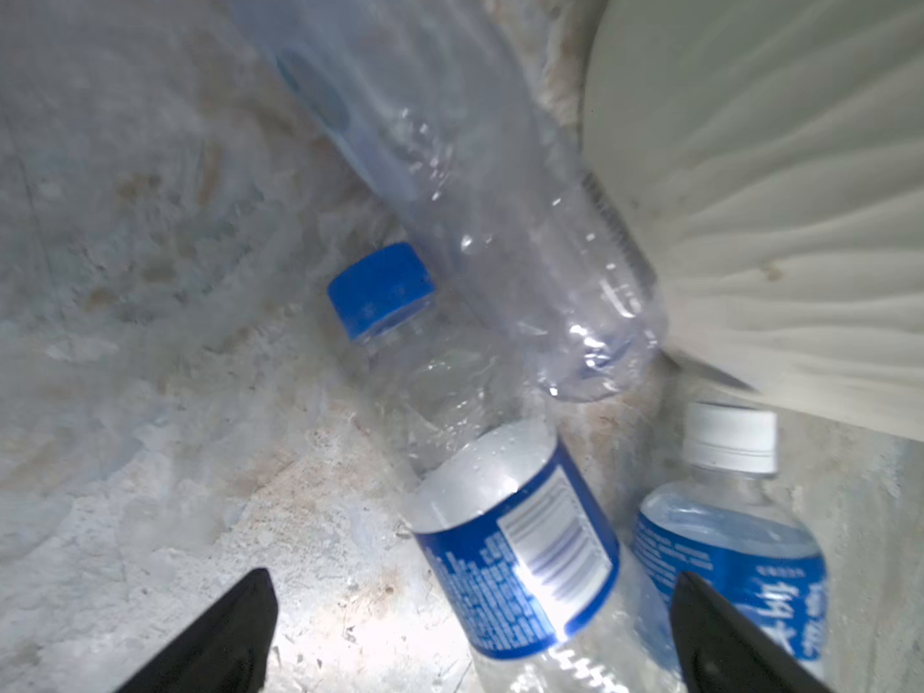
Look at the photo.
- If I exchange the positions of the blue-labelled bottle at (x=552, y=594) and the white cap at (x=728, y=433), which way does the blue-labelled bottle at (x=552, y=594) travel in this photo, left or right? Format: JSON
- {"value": "right"}
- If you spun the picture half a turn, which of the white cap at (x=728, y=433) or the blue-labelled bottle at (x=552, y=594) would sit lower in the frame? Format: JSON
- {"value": "the white cap"}
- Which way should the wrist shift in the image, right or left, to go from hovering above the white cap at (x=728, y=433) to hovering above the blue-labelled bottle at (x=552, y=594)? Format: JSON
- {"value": "left"}
